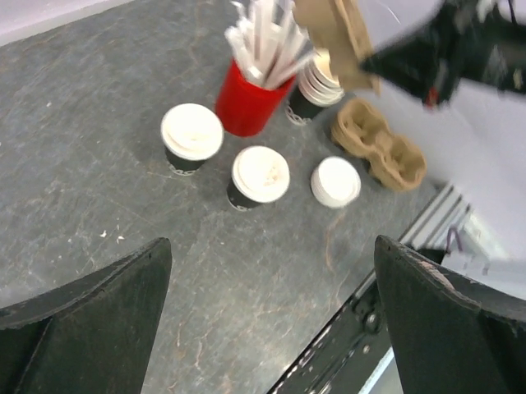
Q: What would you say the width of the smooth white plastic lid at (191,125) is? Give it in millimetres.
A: My estimate is 89 mm.
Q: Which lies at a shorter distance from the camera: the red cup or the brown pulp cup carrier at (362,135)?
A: the red cup
